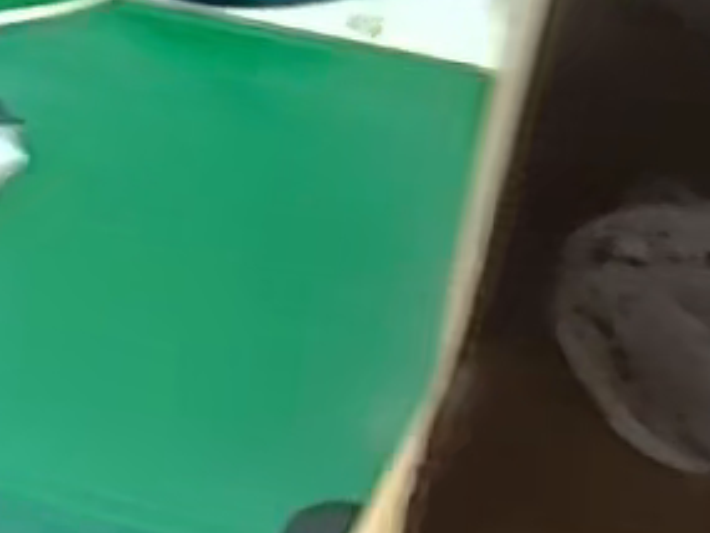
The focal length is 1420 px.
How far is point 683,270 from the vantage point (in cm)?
69.6

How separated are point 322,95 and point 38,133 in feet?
0.575

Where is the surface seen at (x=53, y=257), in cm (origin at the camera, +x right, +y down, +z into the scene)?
(-18.3, -0.6, 86.6)

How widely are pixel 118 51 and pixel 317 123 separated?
0.428 ft

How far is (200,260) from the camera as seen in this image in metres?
0.874

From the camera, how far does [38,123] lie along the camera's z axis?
34.04 inches

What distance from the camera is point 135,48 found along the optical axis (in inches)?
34.22

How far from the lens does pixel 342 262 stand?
85.1 centimetres

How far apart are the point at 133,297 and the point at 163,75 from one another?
0.450 ft

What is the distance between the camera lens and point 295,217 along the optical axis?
86.6 centimetres

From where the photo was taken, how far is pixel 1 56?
0.866m

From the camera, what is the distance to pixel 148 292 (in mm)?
874

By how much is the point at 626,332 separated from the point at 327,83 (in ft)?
0.945

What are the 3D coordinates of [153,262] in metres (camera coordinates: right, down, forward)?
(-0.124, -0.003, 0.875)

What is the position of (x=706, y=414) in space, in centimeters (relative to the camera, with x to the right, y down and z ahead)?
(15.4, 6.5, 62.2)

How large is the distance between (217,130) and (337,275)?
0.383 ft

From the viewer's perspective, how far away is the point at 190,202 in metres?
0.872
